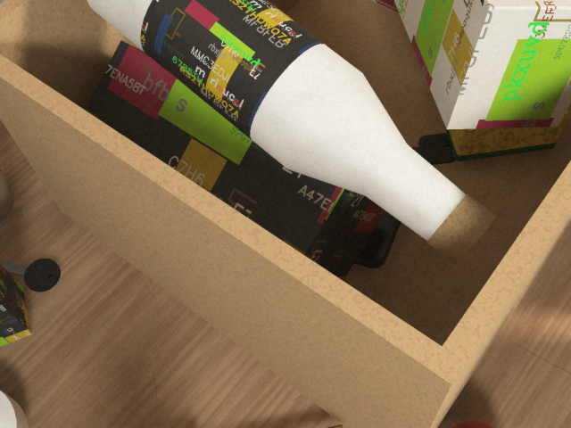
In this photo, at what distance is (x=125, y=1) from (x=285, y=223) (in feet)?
0.46

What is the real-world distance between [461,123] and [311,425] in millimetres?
198

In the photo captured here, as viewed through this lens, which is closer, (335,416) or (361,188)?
(361,188)

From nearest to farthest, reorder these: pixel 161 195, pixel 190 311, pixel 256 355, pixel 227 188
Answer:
pixel 161 195 < pixel 227 188 < pixel 256 355 < pixel 190 311

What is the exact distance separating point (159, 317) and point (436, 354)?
0.24 m

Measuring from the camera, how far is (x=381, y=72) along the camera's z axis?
541mm

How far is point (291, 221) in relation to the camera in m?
0.36

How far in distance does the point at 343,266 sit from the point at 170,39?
0.601ft

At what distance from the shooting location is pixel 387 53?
55.1cm

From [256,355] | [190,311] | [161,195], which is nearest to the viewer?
[161,195]

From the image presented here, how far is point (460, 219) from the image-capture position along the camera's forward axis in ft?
0.99

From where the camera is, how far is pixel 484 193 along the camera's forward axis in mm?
476

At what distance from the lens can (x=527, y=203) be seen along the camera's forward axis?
1.539 feet

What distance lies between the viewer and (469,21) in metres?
0.33

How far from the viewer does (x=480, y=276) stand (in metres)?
0.44

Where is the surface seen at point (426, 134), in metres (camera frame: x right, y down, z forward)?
(0.106, -0.060, 0.506)

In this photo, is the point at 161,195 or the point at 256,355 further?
the point at 256,355

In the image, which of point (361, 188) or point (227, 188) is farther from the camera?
point (227, 188)

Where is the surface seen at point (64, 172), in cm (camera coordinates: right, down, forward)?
(-13.0, -2.4, 39.4)

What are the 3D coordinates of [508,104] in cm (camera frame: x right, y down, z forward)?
(11.8, -5.8, 35.4)

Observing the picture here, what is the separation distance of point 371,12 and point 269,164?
0.27 metres

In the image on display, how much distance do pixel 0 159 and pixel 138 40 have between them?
239 mm

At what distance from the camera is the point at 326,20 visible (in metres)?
0.58
